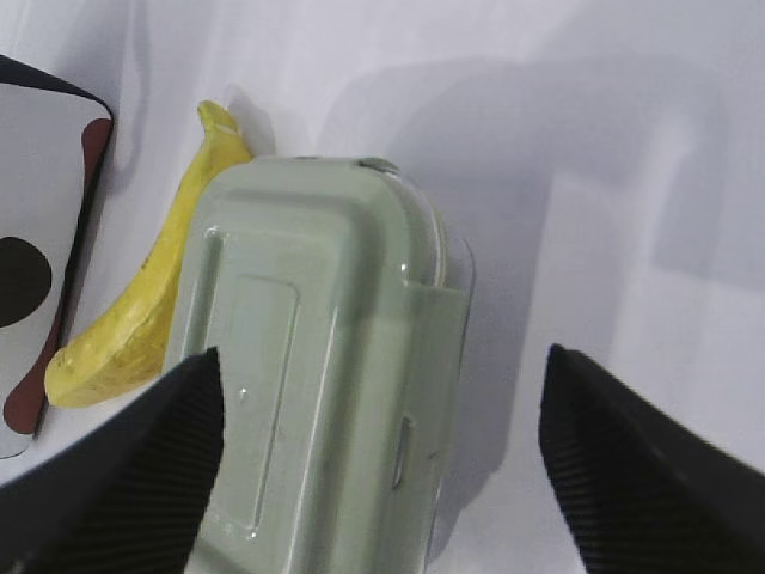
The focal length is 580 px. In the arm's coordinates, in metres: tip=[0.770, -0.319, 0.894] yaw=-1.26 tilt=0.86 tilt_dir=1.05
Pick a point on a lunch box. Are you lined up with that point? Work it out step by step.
Lunch box: at (323, 359)
Spot straight below the gripper: (529, 379)
Error right in the picture ≈ -0.031 m
Error up in the picture ≈ 0.007 m
Picture right, in the arm's axes = (cos(yaw), sin(yaw)) = (cos(-1.26), sin(-1.26)) = (0.306, -0.952)
Picture up, in the arm's axes = (-sin(yaw), cos(yaw)) = (0.952, 0.306)
Move = error right × picture right + error up × picture up = -0.031 × (0.306, -0.952) + 0.007 × (0.952, 0.306) = (-0.003, 0.032) m
Goal = tip + move = (0.770, -0.319) + (-0.003, 0.032) = (0.767, -0.287) m
Distance to move = √((-0.003)² + 0.032²) = 0.032 m
Lined up (within 0.02 m)? 0.032 ≥ 0.02, so no
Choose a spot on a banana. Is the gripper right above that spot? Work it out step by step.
Banana: at (155, 299)
Spot straight below the gripper: (529, 379)
Error right in the picture ≈ -0.155 m
Error up in the picture ≈ 0.034 m
Picture right, in the arm's axes = (cos(yaw), sin(yaw)) = (cos(-1.26), sin(-1.26)) = (0.306, -0.952)
Picture up, in the arm's axes = (-sin(yaw), cos(yaw)) = (0.952, 0.306)
Move = error right × picture right + error up × picture up = -0.155 × (0.306, -0.952) + 0.034 × (0.952, 0.306) = (-0.015, 0.158) m
Goal = tip + move = (0.770, -0.319) + (-0.015, 0.158) = (0.755, -0.161) m
Distance to move = √((-0.015)² + 0.158²) = 0.159 m
Lined up (within 0.02 m)? 0.159 ≥ 0.02, so no
